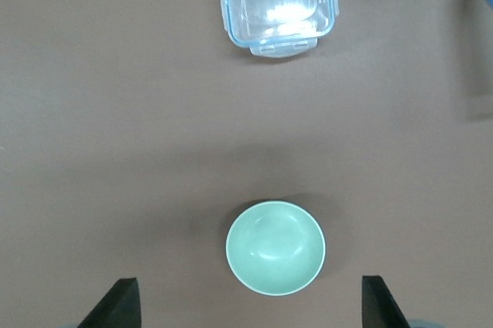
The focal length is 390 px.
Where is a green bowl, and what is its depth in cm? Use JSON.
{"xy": [275, 247], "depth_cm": 56.7}
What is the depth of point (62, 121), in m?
0.556
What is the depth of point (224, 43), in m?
0.533
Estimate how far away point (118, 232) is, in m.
0.577
